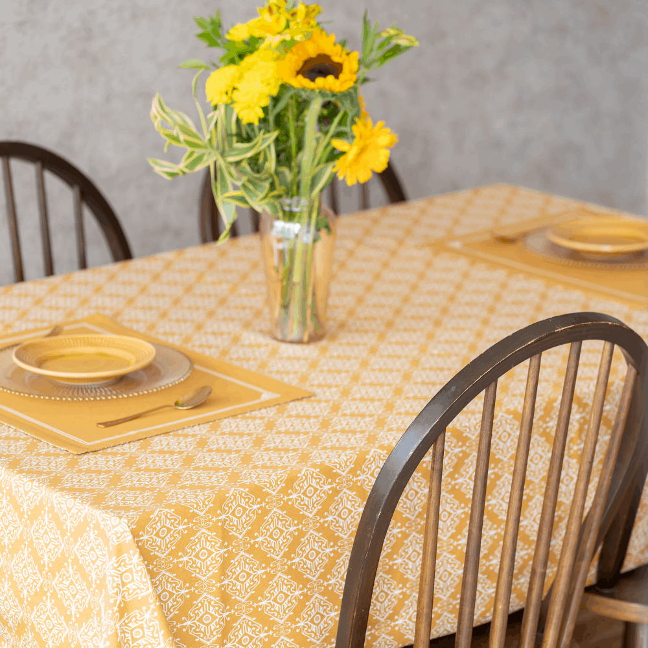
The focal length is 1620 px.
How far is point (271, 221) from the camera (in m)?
2.488
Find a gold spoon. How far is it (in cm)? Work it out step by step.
Pixel: (178, 404)
Edges: (98, 426), (210, 393)
Span in pixels = √((210 − 98)² + (426 − 393)²) = 117 px
True span ≈ 16.6 cm
Distance = focal length × true span / span in pixels = 1620 × 16.6 / 117 = 229.8 cm
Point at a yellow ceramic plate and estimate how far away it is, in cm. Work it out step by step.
Pixel: (84, 357)
Edges: (14, 358), (154, 356)
Span in pixels = √((154 − 14)² + (358 − 356)²) = 140 px
True span ≈ 20.7 cm
Distance = focal length × true span / span in pixels = 1620 × 20.7 / 140 = 239.5 cm
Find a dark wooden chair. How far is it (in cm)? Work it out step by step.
Pixel: (216, 223)
Edges: (200, 218), (400, 185)
Span in pixels = √((400 − 200)² + (218 − 185)²) = 203 px
True span ≈ 42.5 cm
Distance = focal length × true span / span in pixels = 1620 × 42.5 / 203 = 339.2 cm
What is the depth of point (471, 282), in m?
2.910
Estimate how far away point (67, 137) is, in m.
4.012
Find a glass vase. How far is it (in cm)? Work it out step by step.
Pixel: (299, 267)
Edges: (296, 341), (300, 199)
Span in pixels = √((300 − 296)² + (341 − 199)²) = 142 px
True span ≈ 22.2 cm
Distance = focal length × true span / span in pixels = 1620 × 22.2 / 142 = 253.3 cm
